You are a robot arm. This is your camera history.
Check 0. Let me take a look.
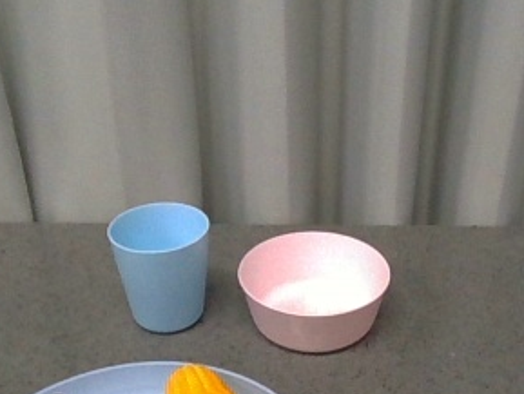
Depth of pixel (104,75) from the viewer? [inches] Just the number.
26.6
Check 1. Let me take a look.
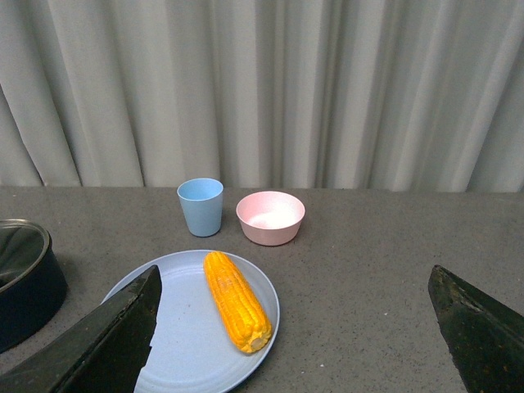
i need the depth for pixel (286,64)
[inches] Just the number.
25.0
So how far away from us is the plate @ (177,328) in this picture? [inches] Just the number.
16.0
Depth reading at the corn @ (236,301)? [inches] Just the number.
15.1
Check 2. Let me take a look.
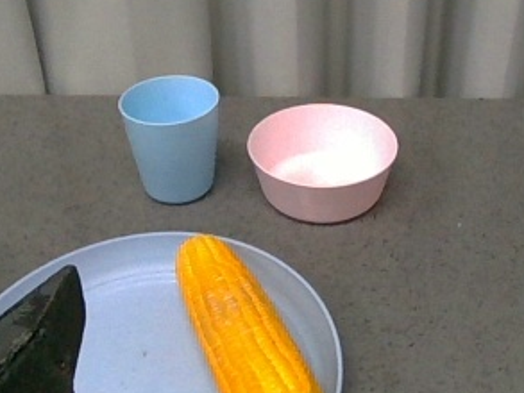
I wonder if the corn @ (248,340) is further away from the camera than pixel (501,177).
no
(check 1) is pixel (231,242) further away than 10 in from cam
yes
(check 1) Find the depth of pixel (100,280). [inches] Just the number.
19.2
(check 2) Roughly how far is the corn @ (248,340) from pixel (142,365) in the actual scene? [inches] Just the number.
3.3
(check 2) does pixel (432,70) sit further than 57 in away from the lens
no
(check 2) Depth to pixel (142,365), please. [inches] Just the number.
17.6
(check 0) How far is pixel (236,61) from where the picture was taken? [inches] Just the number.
26.9
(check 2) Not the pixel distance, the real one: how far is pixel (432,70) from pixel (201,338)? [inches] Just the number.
17.0
